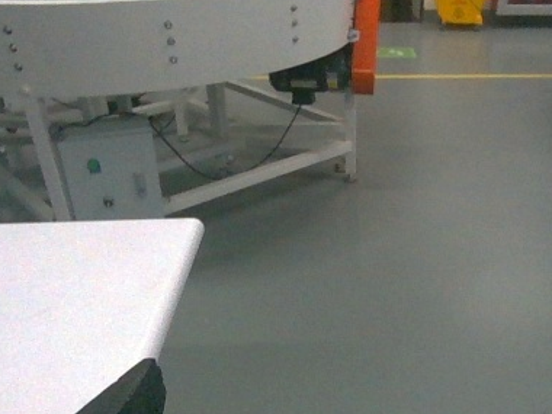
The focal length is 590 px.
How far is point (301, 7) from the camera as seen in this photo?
70.13 inches

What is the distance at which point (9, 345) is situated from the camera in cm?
51.7

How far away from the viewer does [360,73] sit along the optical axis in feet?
6.899

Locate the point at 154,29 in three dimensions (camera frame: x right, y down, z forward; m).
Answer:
(-0.303, -0.453, 1.585)

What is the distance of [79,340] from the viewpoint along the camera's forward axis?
1.687 feet

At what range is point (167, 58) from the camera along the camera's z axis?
5.328ft

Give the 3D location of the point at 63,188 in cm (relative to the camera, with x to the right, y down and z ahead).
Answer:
(-59.3, -5.0, 176.6)

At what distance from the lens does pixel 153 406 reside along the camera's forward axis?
100 mm

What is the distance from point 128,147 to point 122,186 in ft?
0.403

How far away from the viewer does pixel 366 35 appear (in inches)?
82.92

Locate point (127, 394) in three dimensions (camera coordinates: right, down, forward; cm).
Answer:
(-2.2, 2.8, 9.0)

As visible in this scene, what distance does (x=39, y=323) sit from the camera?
0.540m

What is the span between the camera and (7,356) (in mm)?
504
